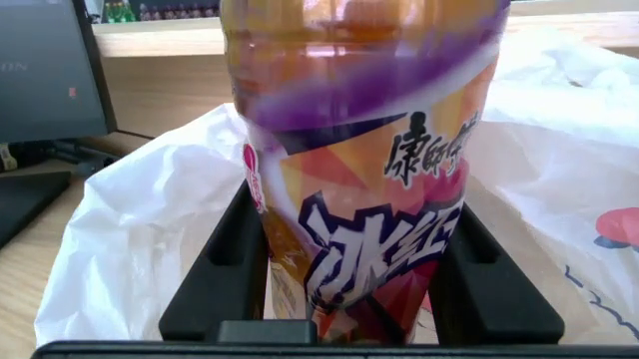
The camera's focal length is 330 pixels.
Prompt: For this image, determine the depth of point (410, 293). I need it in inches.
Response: About 3.5 inches

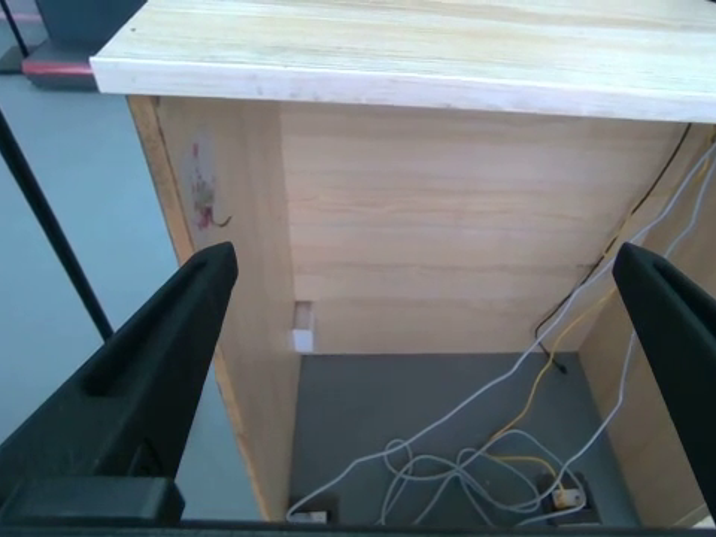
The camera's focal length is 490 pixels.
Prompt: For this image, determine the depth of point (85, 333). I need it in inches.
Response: About 52.0 inches

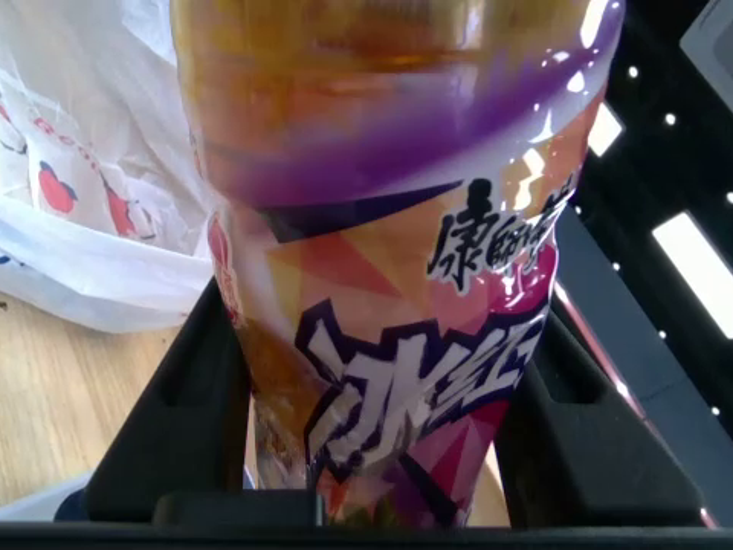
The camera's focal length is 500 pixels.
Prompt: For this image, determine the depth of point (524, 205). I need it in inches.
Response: About 2.6 inches

